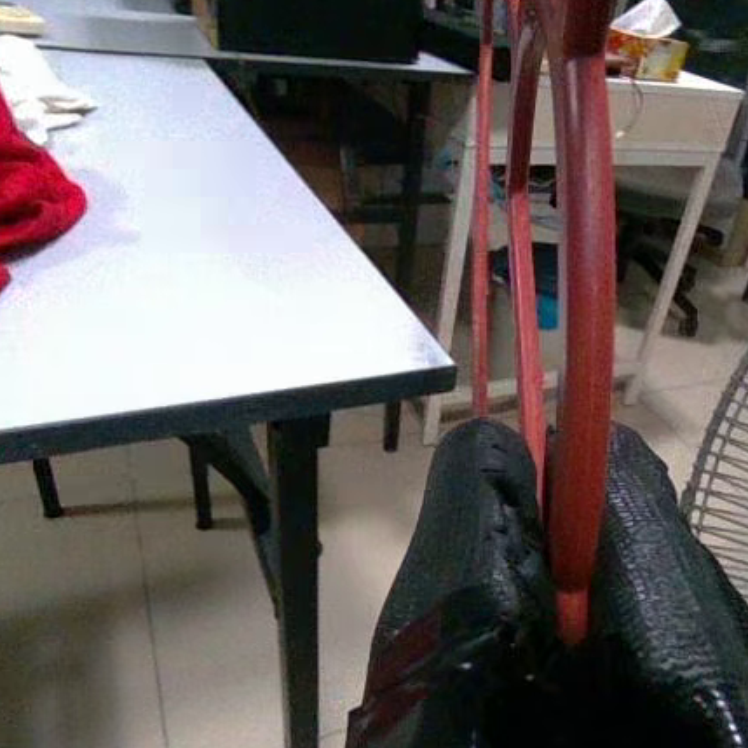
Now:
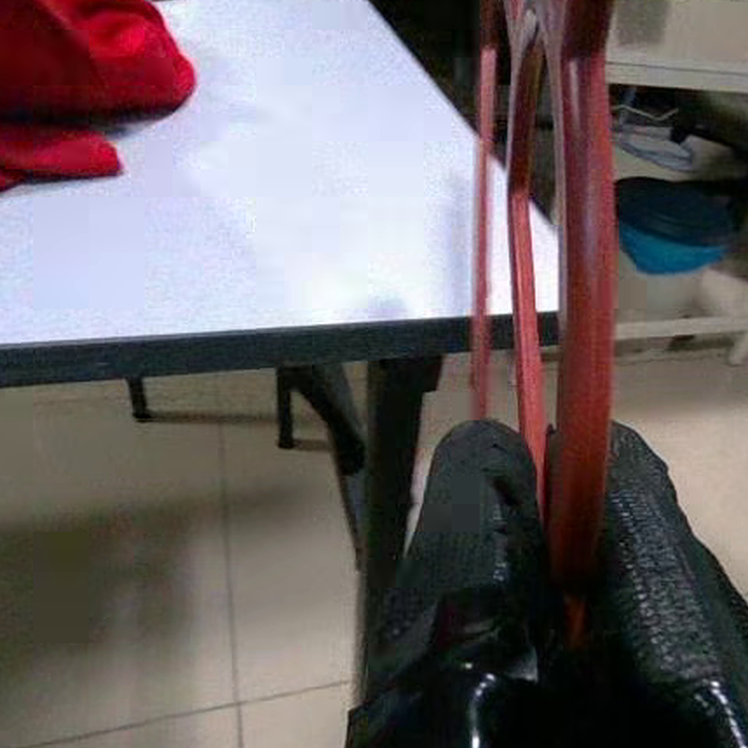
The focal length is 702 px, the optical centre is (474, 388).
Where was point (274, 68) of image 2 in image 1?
[167, 186]
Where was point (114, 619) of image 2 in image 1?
[34, 722]
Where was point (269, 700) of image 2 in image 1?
out of view
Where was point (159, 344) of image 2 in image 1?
[84, 425]
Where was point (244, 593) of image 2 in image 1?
[172, 677]
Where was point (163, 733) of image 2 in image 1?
out of view
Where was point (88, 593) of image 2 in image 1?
[4, 699]
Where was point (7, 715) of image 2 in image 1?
out of view
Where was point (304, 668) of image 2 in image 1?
[237, 743]
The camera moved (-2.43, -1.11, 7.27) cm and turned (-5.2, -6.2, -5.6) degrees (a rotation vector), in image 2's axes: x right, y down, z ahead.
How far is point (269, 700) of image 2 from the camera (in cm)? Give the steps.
Same point in image 1: out of view, so can't triangulate
Estimated depth ≈ 83.7 cm
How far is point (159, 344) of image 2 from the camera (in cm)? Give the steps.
Same point in image 1: (84, 425)
Lens distortion: small
With the camera's turn undone = (84, 425) rotated by (5.2, 6.2, 5.6) degrees = (179, 328)
Parallax in x = 179 - 159 = 20 px
Pixels from centre = 179 - 474 = -295 px
Depth = (focal length * move right - pixels from centre * move ahead) / parallax = (702 * (-2.43) - (-295) * 7.27) / 20 = (-1705.86 - (-2144.65)) / 20 = 438.79 / 20 = 21.9 cm
